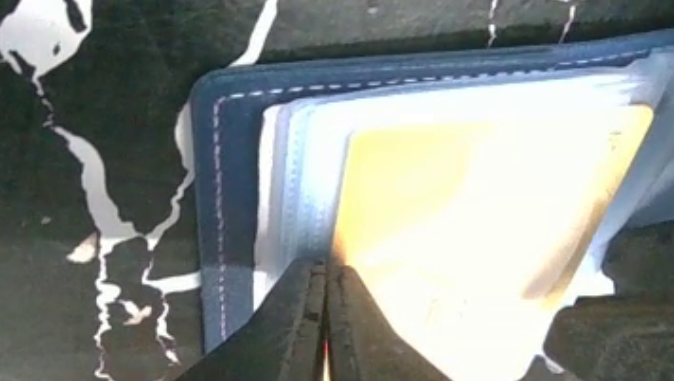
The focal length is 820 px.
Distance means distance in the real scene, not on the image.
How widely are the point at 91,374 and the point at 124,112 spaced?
72 mm

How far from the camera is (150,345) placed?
170 millimetres

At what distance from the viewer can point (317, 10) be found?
119 millimetres

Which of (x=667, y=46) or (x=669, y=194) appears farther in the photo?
(x=669, y=194)

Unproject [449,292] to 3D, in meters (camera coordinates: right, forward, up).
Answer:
(0.023, 0.166, -0.021)

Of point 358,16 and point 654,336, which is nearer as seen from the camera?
point 358,16

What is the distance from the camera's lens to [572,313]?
158 mm

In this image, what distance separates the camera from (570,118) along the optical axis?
141mm

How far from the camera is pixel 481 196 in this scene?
0.149 meters

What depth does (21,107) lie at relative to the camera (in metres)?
0.118

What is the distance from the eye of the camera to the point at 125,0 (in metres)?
0.109

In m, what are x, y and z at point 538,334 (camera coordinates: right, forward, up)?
(0.046, 0.186, -0.032)

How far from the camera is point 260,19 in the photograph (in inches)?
4.63

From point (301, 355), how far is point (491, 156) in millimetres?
58

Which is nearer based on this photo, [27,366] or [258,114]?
[258,114]

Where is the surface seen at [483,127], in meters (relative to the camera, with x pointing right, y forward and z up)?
(0.025, 0.138, 0.011)

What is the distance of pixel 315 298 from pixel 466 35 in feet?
0.157

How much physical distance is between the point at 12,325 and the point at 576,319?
0.351ft

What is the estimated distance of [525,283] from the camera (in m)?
0.171

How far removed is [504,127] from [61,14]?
0.073 meters

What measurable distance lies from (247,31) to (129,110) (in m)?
0.022
